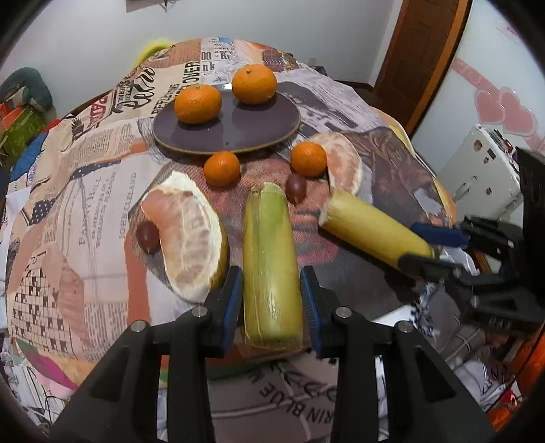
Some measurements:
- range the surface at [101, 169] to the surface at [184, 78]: 36.2 centimeters
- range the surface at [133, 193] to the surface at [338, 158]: 21.2 centimeters
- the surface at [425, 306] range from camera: 14.4 centimeters
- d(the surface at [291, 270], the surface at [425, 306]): 14.3 centimeters
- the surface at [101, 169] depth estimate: 17.9 centimeters
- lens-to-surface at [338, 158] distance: 20.6 centimeters
